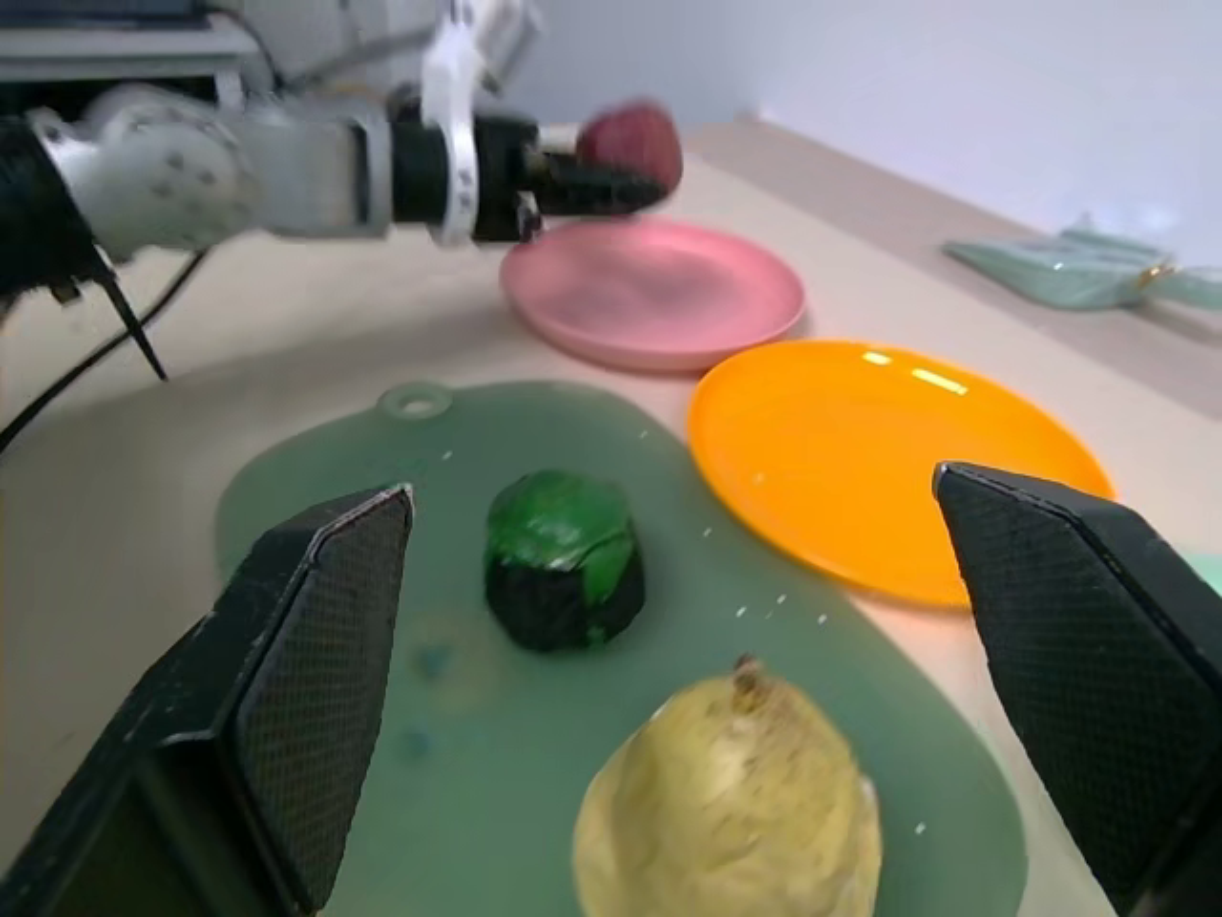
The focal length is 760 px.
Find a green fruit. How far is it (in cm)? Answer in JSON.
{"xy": [736, 810], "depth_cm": 15.1}
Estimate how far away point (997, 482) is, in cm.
8.7
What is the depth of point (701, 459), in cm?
34.2
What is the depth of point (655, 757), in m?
0.164
